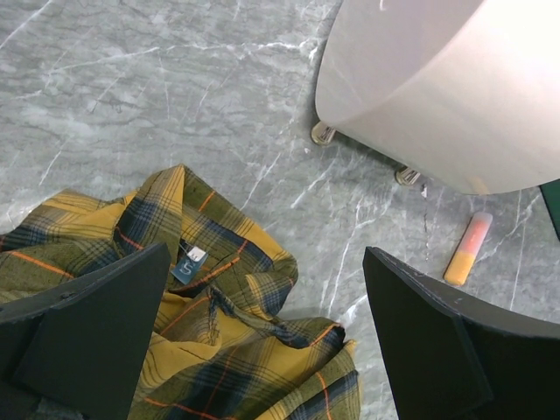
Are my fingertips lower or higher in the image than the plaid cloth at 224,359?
Higher
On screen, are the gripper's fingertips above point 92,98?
No
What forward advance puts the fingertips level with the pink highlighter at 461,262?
14.6 centimetres
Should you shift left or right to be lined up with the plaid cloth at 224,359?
Left
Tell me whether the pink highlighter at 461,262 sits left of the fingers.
No
